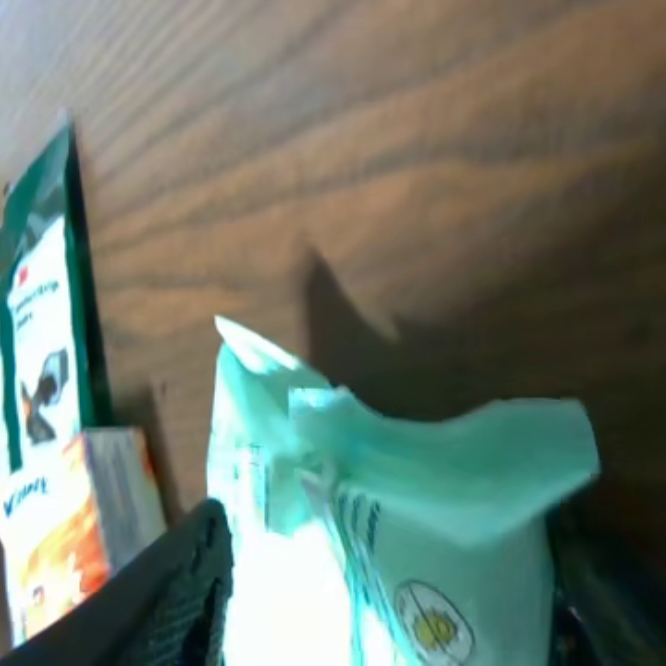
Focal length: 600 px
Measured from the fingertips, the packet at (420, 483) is 0.5 in away.
